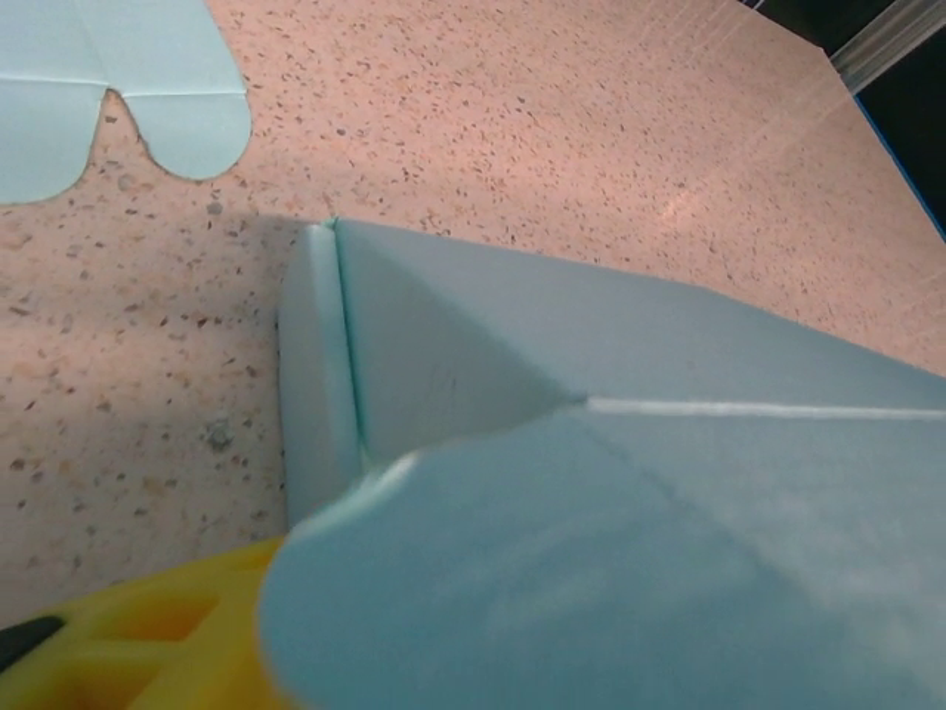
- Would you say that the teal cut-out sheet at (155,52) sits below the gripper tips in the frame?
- No.
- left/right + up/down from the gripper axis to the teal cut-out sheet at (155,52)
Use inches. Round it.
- It's 4in left and 3in up in the gripper's frame.
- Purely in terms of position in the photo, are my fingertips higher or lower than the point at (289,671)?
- The fingertips are higher in the photo.
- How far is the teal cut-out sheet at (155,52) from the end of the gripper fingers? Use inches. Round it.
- Around 8in to the teal cut-out sheet at (155,52).
